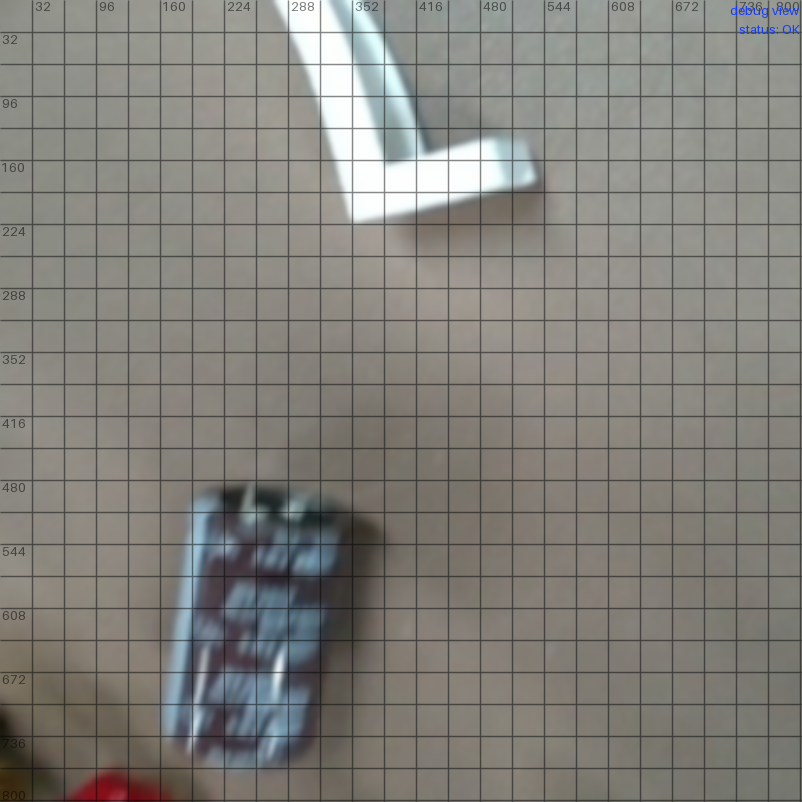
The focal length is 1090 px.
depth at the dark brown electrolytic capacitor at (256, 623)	8 inches
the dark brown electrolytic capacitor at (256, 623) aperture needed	1 inch
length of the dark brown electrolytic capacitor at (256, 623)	2 inches
